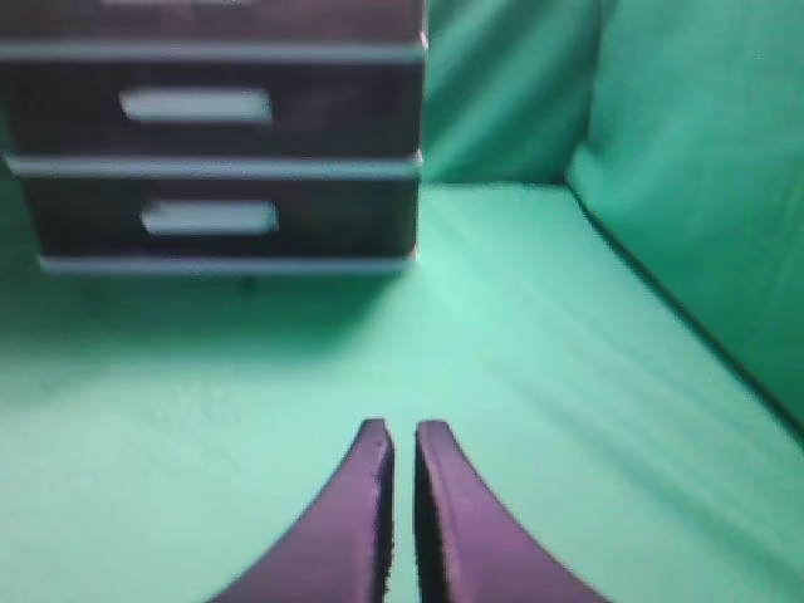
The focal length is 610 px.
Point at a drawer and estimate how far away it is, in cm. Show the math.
Location: (91, 107)
Endpoints: (211, 62), (211, 155)
Span in the image = 155 - 62 = 93 px
Actual span ≈ 7.2 cm
Depth = focal length * actual span / span in the image = 610 * 7.2 / 93 = 47.2 cm
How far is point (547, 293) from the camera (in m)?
0.529
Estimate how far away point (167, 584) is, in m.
0.302
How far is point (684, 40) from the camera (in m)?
0.517
